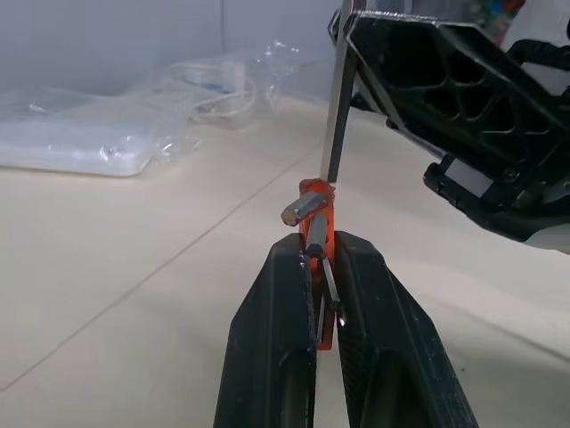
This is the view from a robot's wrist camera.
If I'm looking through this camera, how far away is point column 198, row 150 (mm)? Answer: About 480 mm.
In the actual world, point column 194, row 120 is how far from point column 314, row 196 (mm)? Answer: About 510 mm.
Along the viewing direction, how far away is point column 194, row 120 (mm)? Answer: About 554 mm.
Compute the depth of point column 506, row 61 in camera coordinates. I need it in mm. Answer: About 78 mm.
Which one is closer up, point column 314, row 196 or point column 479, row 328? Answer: Point column 314, row 196.
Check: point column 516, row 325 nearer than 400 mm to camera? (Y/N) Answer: Y.
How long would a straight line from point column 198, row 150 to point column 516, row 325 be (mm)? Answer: About 405 mm.
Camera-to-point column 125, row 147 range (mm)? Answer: About 409 mm.
